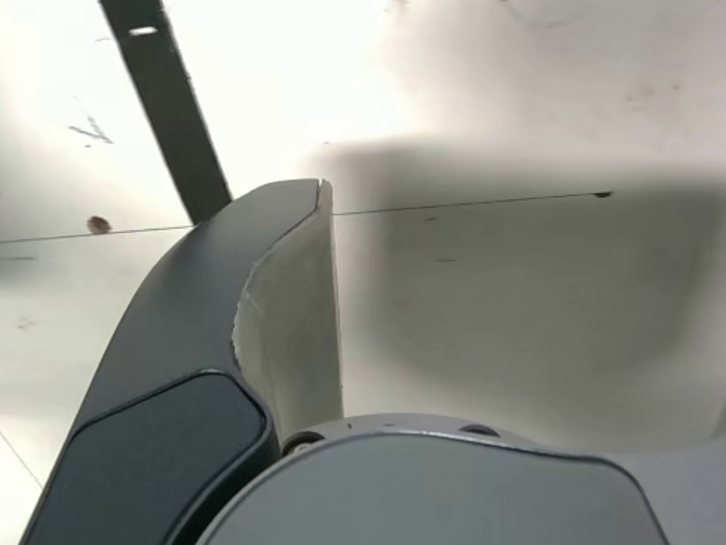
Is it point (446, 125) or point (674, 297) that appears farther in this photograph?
point (674, 297)

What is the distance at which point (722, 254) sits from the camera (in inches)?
7.04

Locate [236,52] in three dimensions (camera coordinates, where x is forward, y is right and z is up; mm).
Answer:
(165, -37, 65)

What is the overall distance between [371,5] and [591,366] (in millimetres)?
145

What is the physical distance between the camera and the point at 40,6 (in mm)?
166

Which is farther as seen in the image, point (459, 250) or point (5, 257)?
point (5, 257)

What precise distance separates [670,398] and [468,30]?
0.150 m

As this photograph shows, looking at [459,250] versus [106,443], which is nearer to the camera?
[106,443]

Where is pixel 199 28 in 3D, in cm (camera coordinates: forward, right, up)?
(16.3, -4.8, 7.1)

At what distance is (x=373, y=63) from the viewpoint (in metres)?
0.161

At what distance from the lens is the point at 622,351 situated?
207mm

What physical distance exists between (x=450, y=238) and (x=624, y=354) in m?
0.075

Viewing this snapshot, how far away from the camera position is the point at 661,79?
5.97 inches

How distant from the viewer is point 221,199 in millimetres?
197

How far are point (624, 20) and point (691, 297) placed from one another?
3.62 inches

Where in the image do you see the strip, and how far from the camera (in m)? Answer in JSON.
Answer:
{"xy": [144, 48], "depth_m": 0.169}

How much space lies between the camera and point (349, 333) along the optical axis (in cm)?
22.4

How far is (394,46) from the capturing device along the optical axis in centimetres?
15.7
